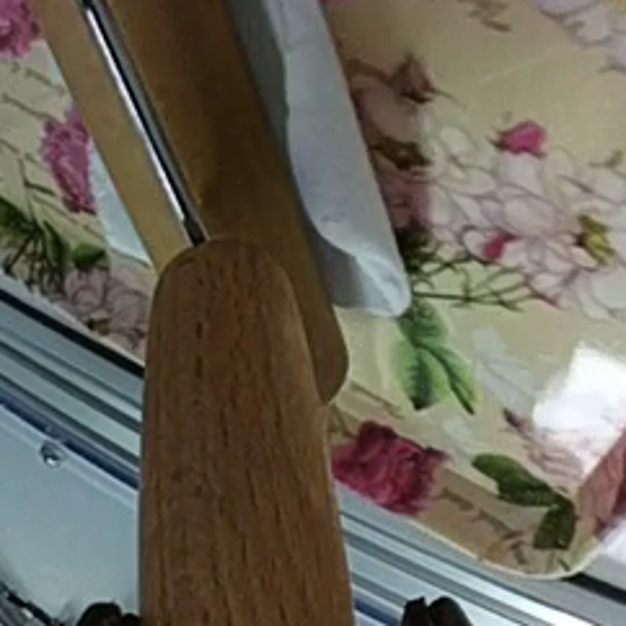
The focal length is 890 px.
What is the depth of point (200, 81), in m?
0.134
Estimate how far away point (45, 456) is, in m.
0.349
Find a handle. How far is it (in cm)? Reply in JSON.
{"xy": [244, 583], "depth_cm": 8.7}
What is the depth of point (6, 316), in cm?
31.2
